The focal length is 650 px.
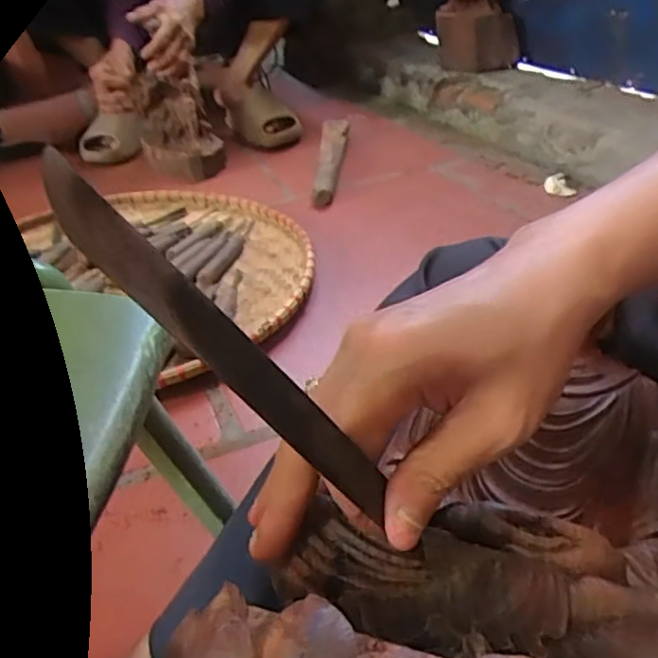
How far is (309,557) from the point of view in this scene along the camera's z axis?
241mm

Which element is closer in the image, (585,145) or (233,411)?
(233,411)

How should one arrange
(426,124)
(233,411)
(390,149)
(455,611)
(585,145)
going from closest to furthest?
(455,611) < (233,411) < (585,145) < (390,149) < (426,124)

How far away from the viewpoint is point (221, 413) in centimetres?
61.3

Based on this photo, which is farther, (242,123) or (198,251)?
(242,123)

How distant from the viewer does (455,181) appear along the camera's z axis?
3.390 feet

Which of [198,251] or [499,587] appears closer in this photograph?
[499,587]

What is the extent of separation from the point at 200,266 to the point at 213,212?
17.7cm

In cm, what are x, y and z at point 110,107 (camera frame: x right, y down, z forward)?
(-35.9, -36.4, 106.2)

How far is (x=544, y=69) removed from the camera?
126.3 cm

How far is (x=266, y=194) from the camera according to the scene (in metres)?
1.002

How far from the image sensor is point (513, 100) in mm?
1124

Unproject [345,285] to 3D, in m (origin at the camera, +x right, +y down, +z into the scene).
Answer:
(0.020, -0.052, 0.784)

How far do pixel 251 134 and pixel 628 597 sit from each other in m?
1.058

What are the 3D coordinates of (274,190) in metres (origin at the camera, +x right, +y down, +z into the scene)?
(-0.085, -0.218, 1.017)

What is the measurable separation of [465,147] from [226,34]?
0.477 metres

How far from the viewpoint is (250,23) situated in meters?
1.160

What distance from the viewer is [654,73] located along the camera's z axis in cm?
109.8

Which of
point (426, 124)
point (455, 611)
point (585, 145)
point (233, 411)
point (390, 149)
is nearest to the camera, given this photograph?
point (455, 611)

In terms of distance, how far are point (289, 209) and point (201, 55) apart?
45.8 centimetres

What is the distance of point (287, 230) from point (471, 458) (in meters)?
0.705

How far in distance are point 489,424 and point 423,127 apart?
45.43 inches

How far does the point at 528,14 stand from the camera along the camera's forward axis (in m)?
1.275
